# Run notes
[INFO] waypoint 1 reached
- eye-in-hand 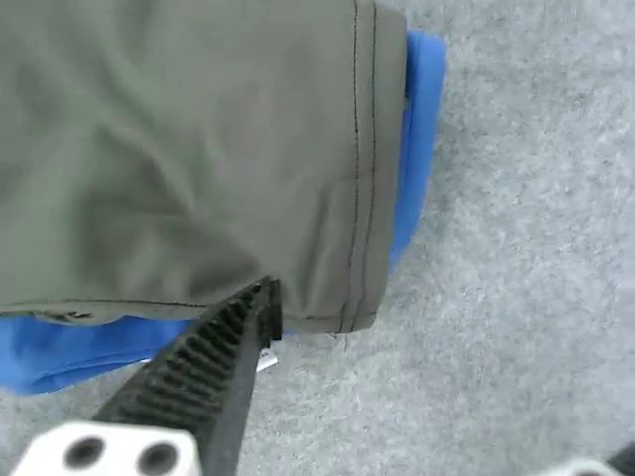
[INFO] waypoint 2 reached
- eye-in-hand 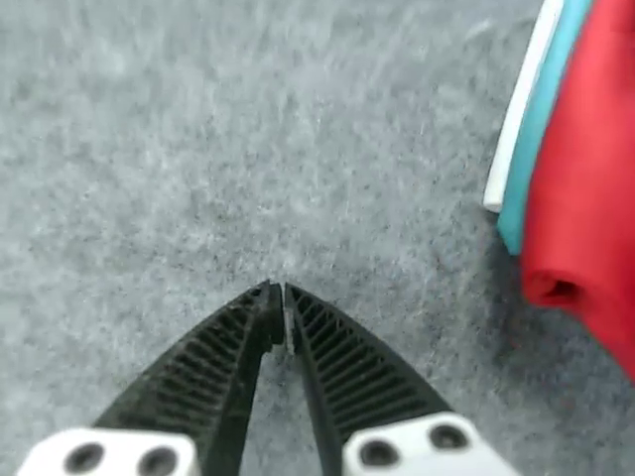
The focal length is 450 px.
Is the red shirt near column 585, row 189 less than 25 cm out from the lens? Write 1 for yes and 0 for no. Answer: 1
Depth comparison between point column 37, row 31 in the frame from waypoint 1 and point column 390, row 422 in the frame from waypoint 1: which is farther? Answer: point column 390, row 422 in the frame from waypoint 1
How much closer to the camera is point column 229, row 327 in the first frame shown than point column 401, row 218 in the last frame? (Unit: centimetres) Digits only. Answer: 4
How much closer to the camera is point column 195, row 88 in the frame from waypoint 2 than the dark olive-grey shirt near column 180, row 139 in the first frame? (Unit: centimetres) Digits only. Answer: 6
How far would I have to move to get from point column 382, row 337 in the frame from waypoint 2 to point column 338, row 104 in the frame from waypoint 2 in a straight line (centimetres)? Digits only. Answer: 8
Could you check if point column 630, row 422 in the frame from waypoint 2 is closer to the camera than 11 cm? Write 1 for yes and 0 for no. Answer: 0
